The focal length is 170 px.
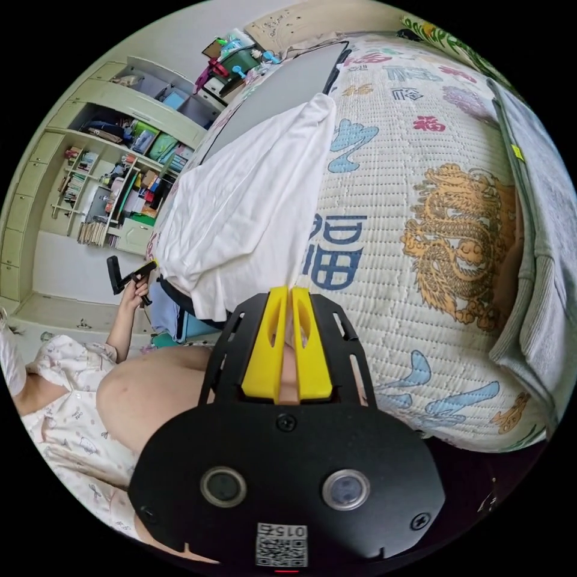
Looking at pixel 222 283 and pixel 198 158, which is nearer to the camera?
pixel 222 283

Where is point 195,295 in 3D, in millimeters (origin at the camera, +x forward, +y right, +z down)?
(476, -282, -5)

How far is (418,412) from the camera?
6.75 inches

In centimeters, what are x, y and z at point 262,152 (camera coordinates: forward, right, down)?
(35.1, -6.8, -37.5)

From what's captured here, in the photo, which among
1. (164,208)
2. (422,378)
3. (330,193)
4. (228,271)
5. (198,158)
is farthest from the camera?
(164,208)

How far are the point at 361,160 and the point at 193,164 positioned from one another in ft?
3.14

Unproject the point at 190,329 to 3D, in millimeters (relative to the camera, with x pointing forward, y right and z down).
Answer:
(1256, -807, 267)

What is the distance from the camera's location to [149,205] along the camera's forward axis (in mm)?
2434

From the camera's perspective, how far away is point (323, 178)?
0.905ft

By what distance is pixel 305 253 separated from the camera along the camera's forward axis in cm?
28.1

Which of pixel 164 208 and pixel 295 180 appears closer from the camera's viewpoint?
pixel 295 180

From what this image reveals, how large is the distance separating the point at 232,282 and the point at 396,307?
309 mm

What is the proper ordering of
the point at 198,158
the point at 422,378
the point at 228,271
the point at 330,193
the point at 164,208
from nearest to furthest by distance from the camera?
1. the point at 422,378
2. the point at 330,193
3. the point at 228,271
4. the point at 198,158
5. the point at 164,208

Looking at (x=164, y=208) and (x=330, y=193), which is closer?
(x=330, y=193)

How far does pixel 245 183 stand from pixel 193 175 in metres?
0.54

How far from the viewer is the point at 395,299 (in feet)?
0.64

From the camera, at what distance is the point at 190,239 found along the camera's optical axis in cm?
51.4

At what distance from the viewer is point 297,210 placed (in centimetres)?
27.5

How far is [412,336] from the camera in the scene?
18.1cm

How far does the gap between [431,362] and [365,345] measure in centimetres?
9.5

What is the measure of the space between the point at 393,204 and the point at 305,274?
7.12 inches

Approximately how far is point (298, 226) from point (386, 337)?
0.711 feet

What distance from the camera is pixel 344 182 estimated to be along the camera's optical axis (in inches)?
9.94
